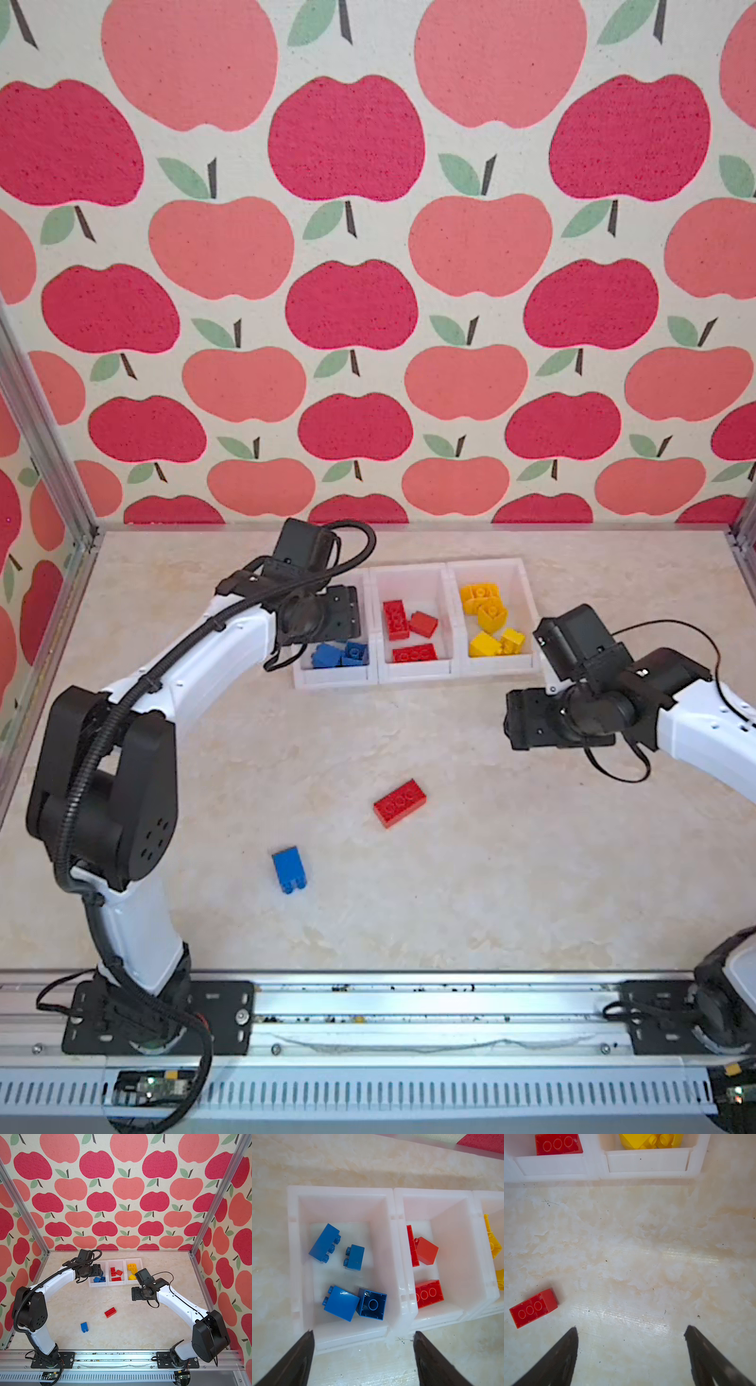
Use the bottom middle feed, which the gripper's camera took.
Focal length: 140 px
- the blue bin at pixel x=339, y=1192 depth (from camera): 15.8 centimeters
- wrist image vertical delta from the tool axis to the blue bin at pixel x=339, y=1192: Up 7.7 centimeters
- lateral move to align with the blue bin at pixel x=339, y=1192: Left 2.4 centimeters
